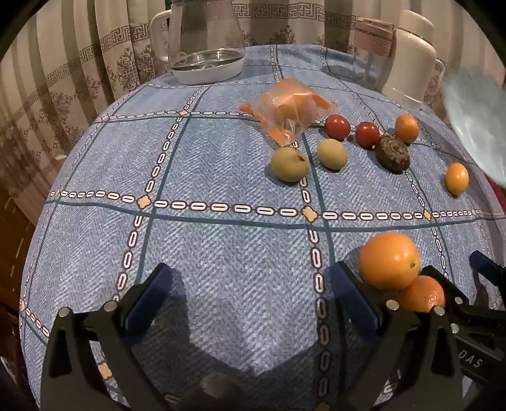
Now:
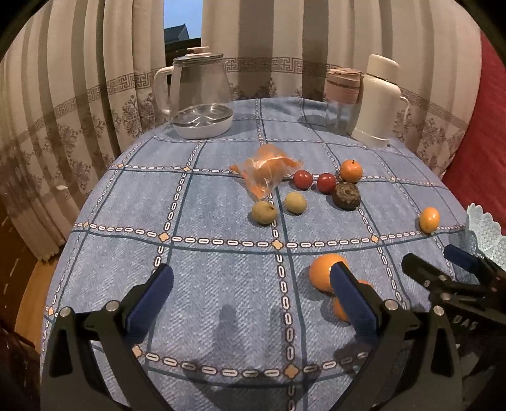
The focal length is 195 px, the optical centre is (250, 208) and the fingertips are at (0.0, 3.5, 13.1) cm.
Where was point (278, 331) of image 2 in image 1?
[309, 357]
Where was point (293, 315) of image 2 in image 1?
[331, 327]
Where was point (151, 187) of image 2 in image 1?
[137, 137]
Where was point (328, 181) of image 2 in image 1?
[370, 132]
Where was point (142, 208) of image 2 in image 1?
[121, 163]
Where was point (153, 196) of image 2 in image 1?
[137, 146]
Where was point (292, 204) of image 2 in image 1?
[328, 155]
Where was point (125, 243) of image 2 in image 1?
[94, 213]
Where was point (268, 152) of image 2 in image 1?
[292, 86]
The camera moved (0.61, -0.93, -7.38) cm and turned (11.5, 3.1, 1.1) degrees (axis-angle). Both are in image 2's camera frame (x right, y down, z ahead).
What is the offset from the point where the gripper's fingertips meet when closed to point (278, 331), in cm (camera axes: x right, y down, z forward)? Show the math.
In image 1: (309, 357)
Lens distortion: too large to triangulate
Estimated depth ≈ 13.7 cm
Right of the camera ≈ 2.4 cm
Down from the camera ≈ 10.1 cm
Offset = (right, down, depth) - fingertips = (2.4, 10.1, 13.7) - (0.0, 3.5, 13.1) = (2.4, 6.6, 0.6) cm
Between the fingers? no
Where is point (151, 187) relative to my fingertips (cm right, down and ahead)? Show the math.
In image 1: (137, 137)
Lens distortion: too large to triangulate
Estimated depth ≈ 26.1 cm
Right of the camera ≈ -14.5 cm
Down from the camera ≈ -3.1 cm
Offset = (right, down, depth) - fingertips = (-14.5, -3.1, 26.1) - (0.0, 3.5, 13.1) = (-14.5, -6.6, 13.0) cm
Between the fingers? no
